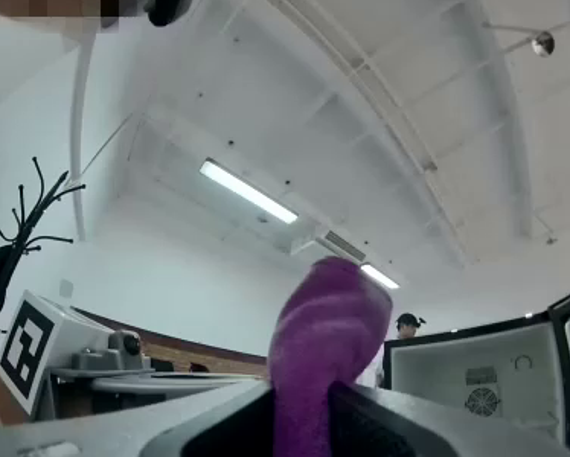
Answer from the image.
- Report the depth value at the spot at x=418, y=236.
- 3292 mm
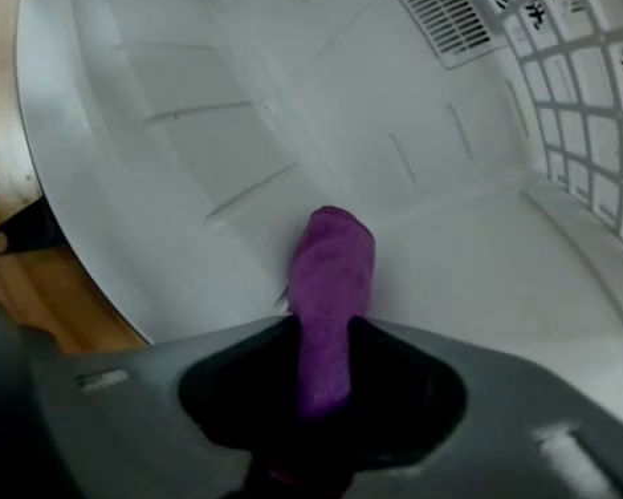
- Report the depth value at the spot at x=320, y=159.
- 192 mm
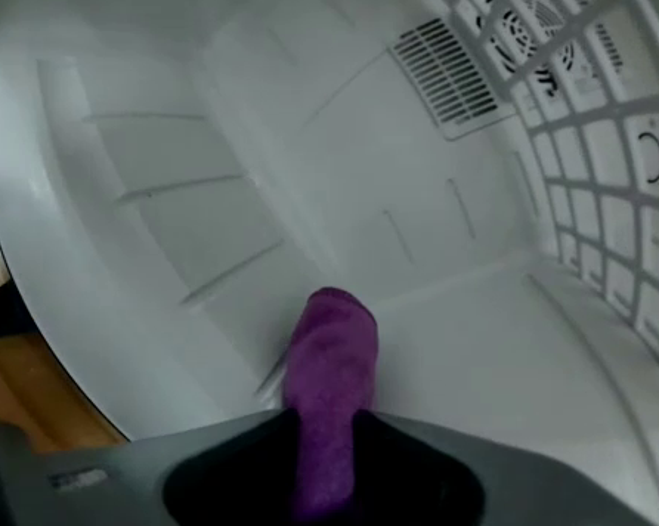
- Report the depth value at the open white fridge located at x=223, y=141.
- 178 mm
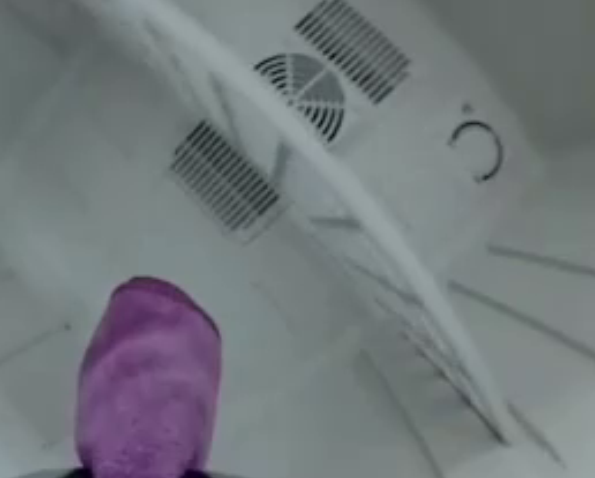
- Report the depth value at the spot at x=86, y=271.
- 274 mm
